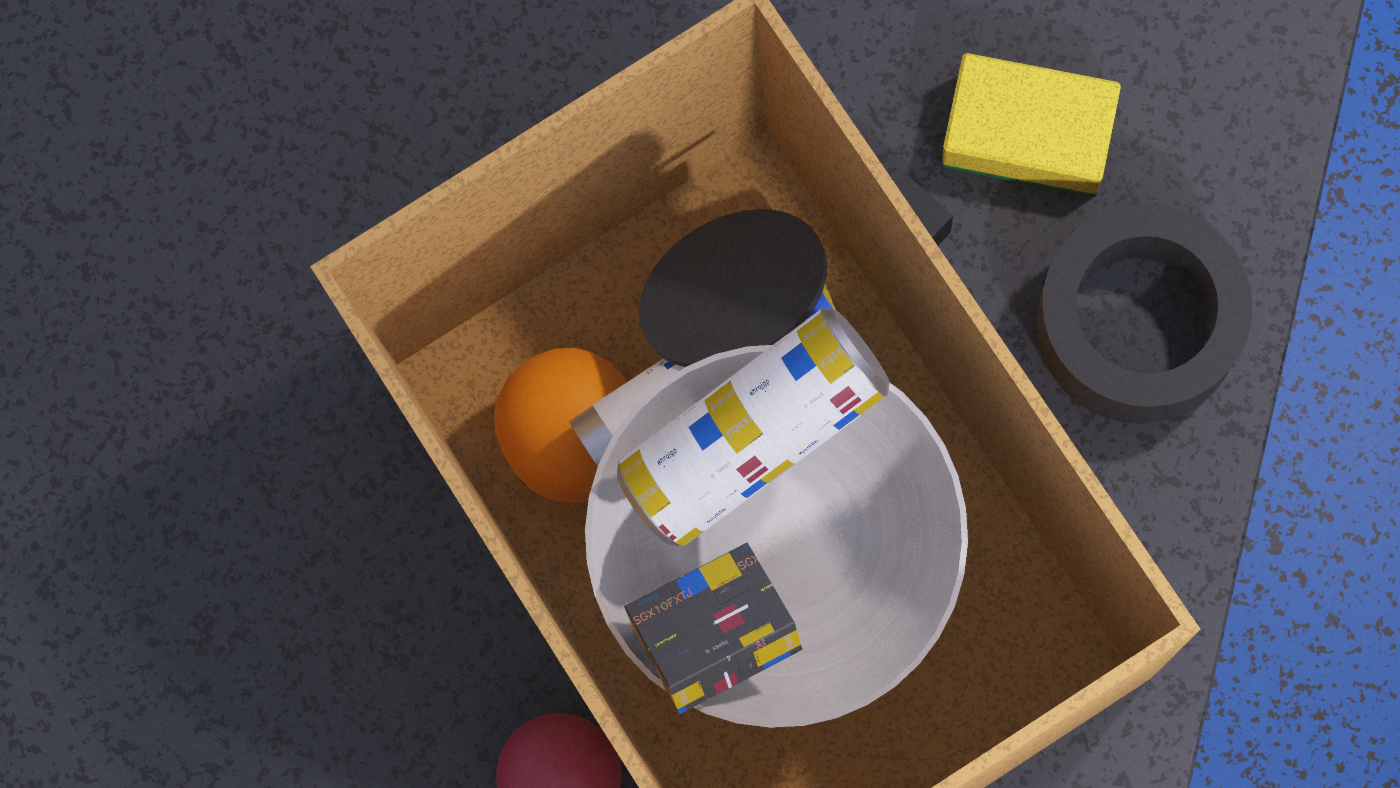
Q1. Tell me how far it is between the box at column 713, row 627 and the sponge at column 1030, row 125.
A: 0.21 metres
B: 0.36 metres
C: 0.12 metres
A1. B

Q2. Tell me how far it is between the spot at pixel column 1053, row 242 and the can at column 752, row 428.
A: 0.20 metres
B: 0.30 metres
A2. B

Q3. Tell me how far it is between the coaster at column 733, row 285 and the spot at pixel column 458, row 778.
A: 0.62 metres
B: 0.31 metres
C: 0.16 metres
A3. B

Q4. Tell me how far it is between the spot at pixel column 650, row 359 and the spot at pixel column 1175, row 19.
A: 0.75 metres
B: 0.36 metres
A4. B

Q5. Tell me how far it is between the spot at pixel column 461, row 271 and the spot at pixel column 1248, row 658.
A: 0.63 metres
B: 1.08 metres
A5. B

Q6. Depth to the coaster at column 733, row 285, please.
A: 1.48 metres
B: 2.54 metres
C: 7.51 metres
D: 4.37 metres
A6. A

Q7. From the viewpoint of this shot, is the spot at pixel column 1053, row 242 under 0.8 metres away?
A: Yes
B: No
A7. B

